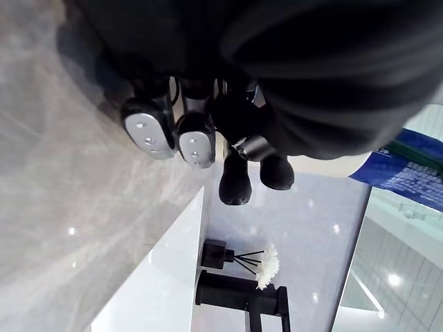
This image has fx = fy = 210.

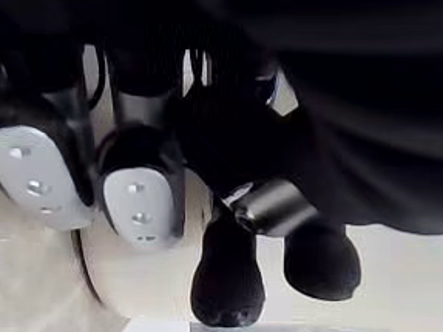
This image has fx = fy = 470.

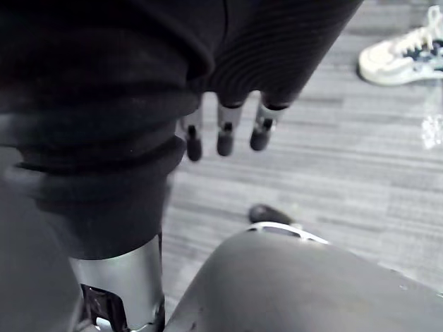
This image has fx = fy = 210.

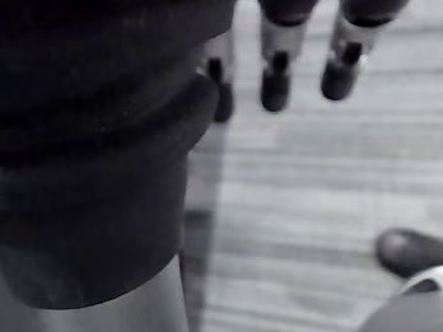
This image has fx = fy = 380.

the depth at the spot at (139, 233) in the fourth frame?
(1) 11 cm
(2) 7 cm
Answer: (2) 7 cm
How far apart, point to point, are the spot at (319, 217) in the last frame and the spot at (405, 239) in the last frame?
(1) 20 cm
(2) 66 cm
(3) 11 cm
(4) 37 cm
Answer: (3) 11 cm
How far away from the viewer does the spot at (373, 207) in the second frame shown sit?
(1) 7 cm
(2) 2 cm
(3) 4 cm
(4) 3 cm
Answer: (1) 7 cm
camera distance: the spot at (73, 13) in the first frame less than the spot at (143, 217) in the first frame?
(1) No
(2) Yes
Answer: (2) Yes
